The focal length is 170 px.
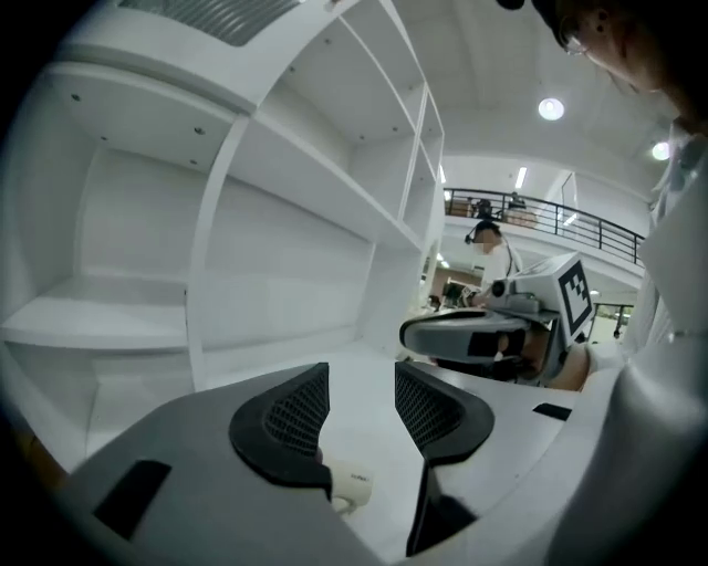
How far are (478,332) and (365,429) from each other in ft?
1.31

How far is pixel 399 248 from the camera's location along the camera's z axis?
0.73 metres

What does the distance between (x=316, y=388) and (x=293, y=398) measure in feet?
0.07

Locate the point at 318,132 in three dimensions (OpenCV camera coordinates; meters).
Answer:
(-0.122, -0.478, 0.418)

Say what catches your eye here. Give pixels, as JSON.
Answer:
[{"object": "hair dryer", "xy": [352, 485]}]

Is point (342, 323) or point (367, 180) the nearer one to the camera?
point (367, 180)

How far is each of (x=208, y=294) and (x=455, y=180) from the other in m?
5.23

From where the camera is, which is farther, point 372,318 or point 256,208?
point 372,318

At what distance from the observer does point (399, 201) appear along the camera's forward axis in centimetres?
44.1

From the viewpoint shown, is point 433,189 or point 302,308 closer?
point 302,308

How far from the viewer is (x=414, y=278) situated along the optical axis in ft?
2.33

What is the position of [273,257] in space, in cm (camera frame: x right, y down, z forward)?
(-23.5, -7.3, 44.4)

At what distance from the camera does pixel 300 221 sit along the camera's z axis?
48.3cm

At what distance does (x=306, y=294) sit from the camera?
0.57m

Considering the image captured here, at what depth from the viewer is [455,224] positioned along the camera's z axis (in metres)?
3.61

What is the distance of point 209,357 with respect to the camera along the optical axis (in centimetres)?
33.0

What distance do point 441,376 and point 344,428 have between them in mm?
406

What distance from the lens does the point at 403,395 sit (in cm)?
8.1
